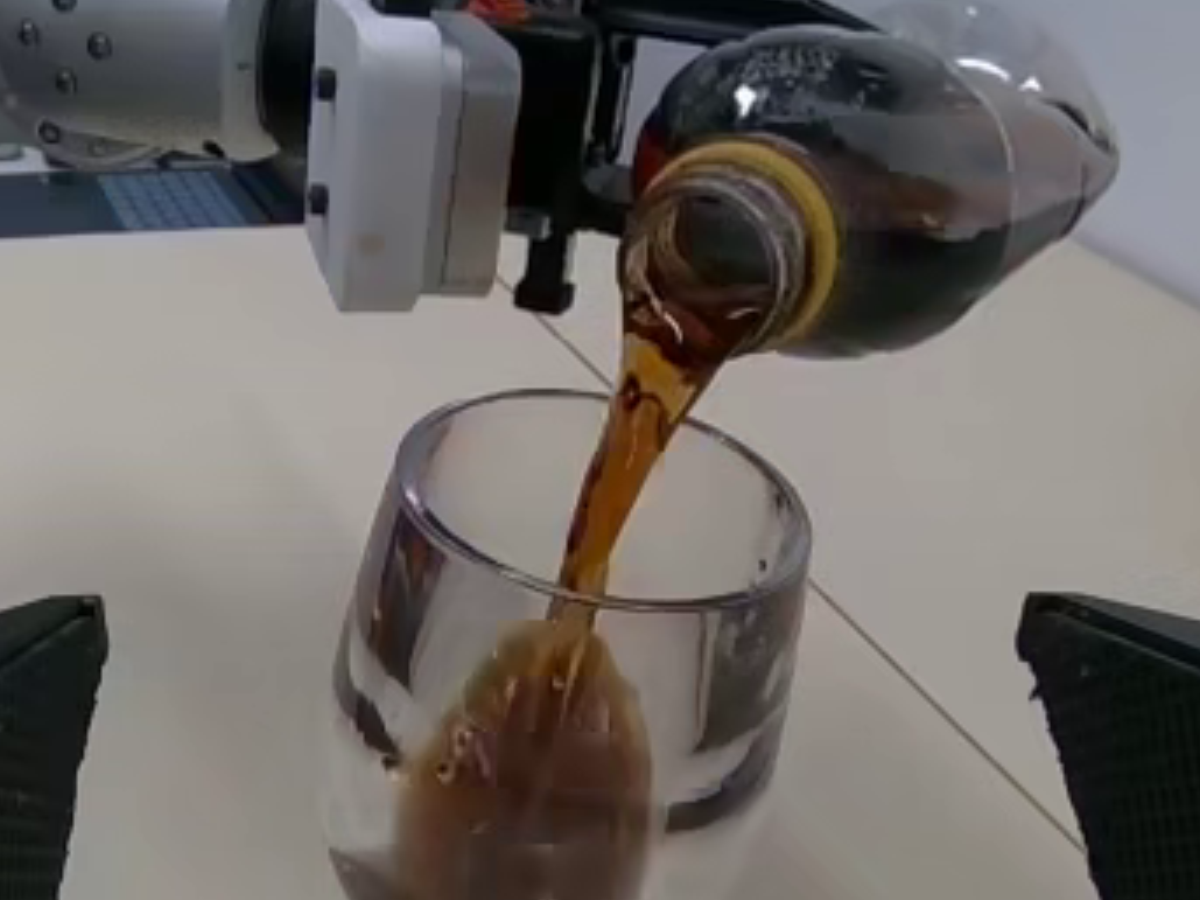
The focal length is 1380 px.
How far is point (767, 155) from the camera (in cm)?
19.5
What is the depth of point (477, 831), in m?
0.195
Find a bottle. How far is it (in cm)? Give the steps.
Position in the image: (841, 183)
Edge pixels: (831, 29), (898, 348)
Apparent span = √((898 − 831)² + (348 − 29)²) = 326 px
Real span ≈ 5.0 cm
Depth = focal length × real span ÷ apparent span = 1380 × 5.0 ÷ 326 = 21.2 cm
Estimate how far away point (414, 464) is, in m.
0.198
